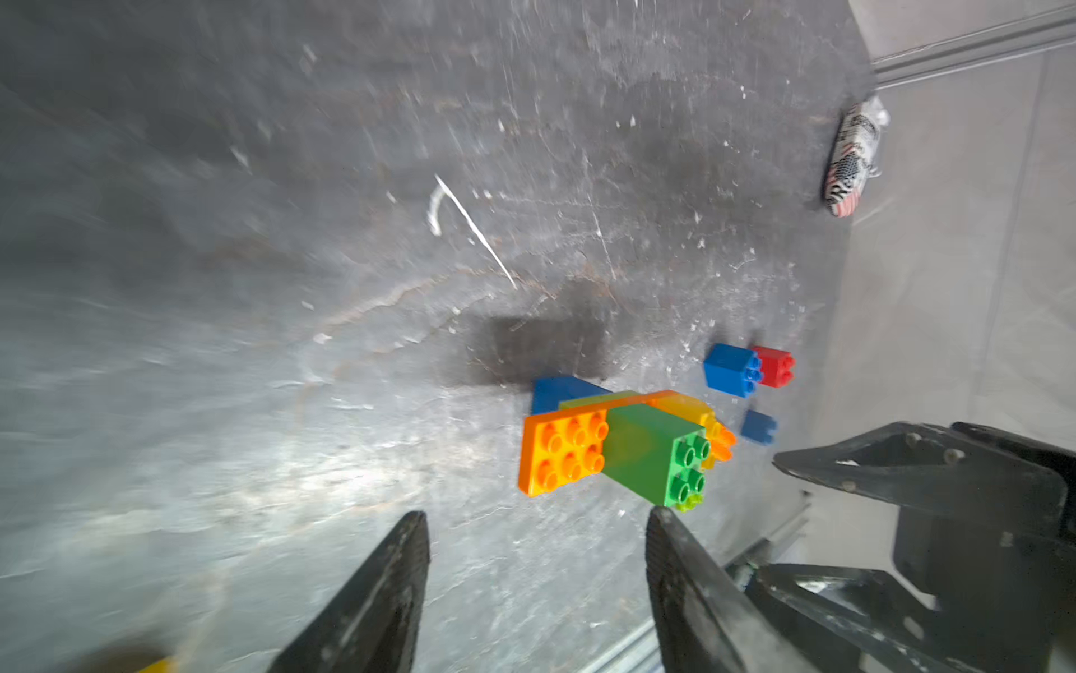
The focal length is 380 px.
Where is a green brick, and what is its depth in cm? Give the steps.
Pixel: (655, 452)
Endpoints: (603, 447), (701, 462)
Size in pixels = √((701 − 603)² + (462 − 447)²) = 99 px
Actual size ≈ 4.5 cm
Depth = focal length × actual size ÷ size in pixels = 380 × 4.5 ÷ 99 = 17.3 cm
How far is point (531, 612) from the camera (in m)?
0.266
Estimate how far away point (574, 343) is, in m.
0.256
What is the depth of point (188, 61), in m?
0.124
